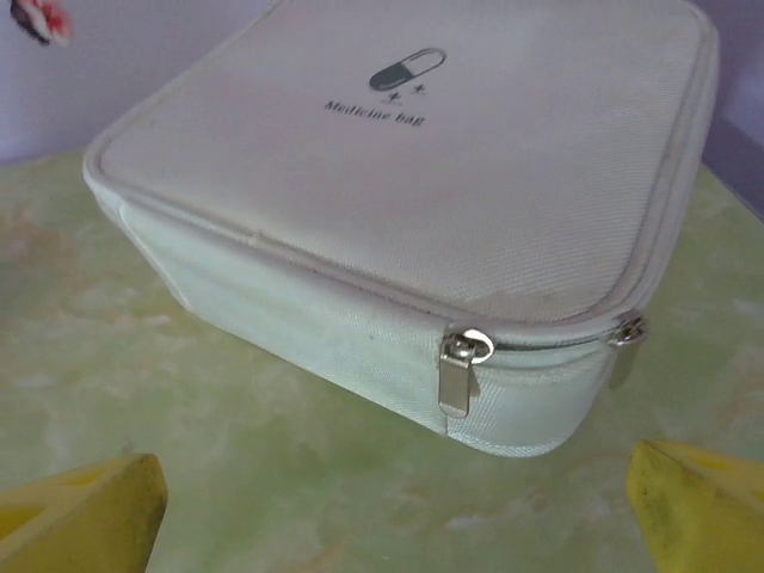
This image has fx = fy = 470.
1. i need the depth for the case
Use millimetres.
around 172 millimetres
2. If I want the fingers aimed exactly at the case, how do I shift them without going forward? Use millimetres.
right: 12 millimetres / up: 30 millimetres
